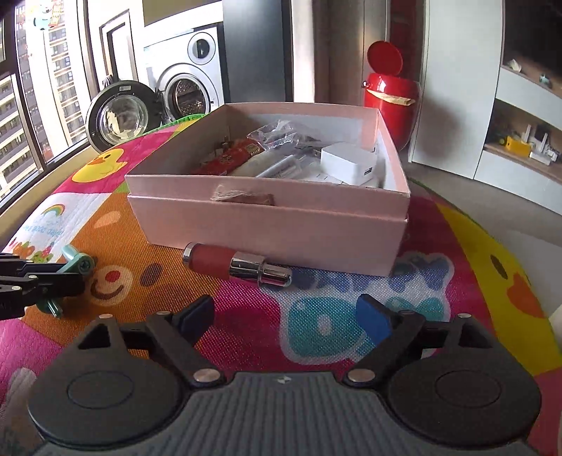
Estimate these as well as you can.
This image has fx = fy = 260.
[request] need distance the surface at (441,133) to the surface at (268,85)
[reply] roughly 1.000 metres
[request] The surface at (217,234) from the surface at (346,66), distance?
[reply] roughly 1.271 metres
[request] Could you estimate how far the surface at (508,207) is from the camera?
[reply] roughly 1.115 metres
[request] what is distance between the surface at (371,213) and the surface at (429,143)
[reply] roughly 1.517 metres
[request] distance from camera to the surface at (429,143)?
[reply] roughly 1.306 metres
